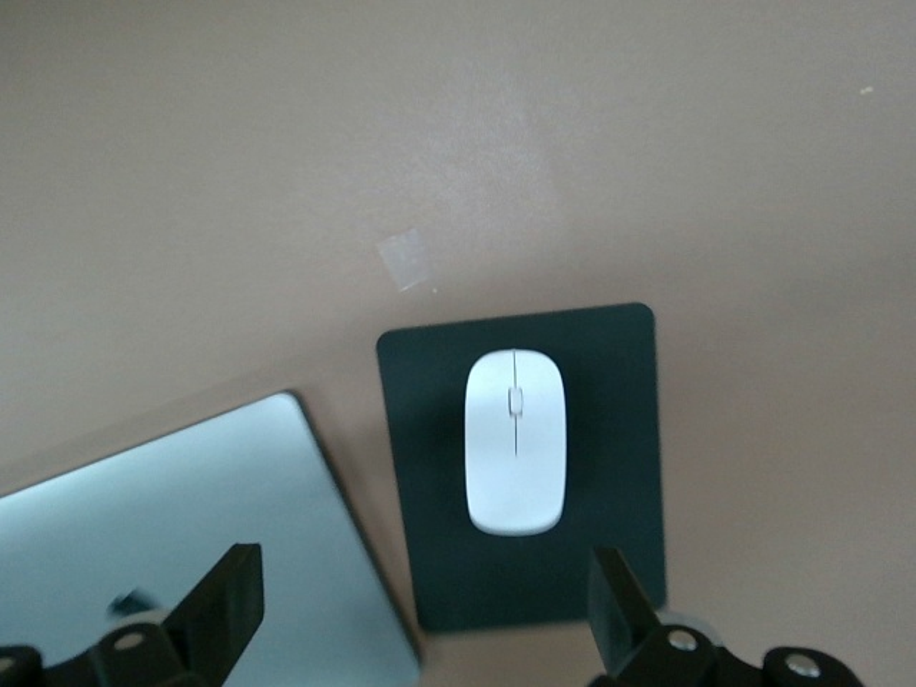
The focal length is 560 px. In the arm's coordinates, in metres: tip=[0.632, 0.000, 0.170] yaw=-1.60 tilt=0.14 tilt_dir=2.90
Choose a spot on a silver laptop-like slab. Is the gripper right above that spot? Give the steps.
Silver laptop-like slab: at (172, 530)
Spot straight below the gripper: (453, 389)
Gap right in the picture: about -0.174 m
Gap up in the picture: about -0.083 m
Picture right, in the arm's axes = (cos(yaw), sin(yaw)) = (cos(-1.60), sin(-1.60)) = (-0.029, -1.000)
Picture up, in the arm's axes = (-sin(yaw), cos(yaw)) = (1.000, -0.029)
Move = gap right * picture right + gap up * picture up = -0.174 * (-0.029, -1.000) + (-0.083) * (1.000, -0.029) = (-0.078, 0.176) m
Goal = tip + move = (0.632, 0.000) + (-0.078, 0.176) = (0.554, 0.176) m
Length of the move = sqrt((-0.078)^2 + 0.176^2) = 0.193 m
Lined up (within 0.02 m)? 0.193 >= 0.02, so no
